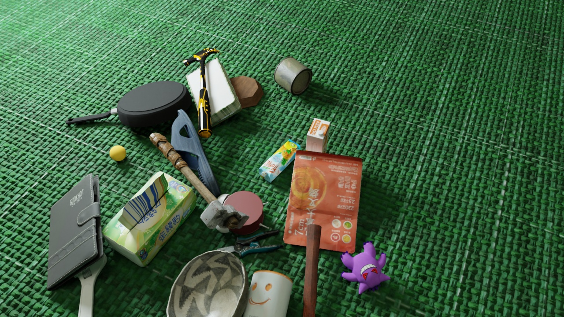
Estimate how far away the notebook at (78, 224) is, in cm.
87.3
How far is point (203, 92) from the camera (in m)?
1.092
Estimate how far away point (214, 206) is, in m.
0.866
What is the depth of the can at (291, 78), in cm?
118.2
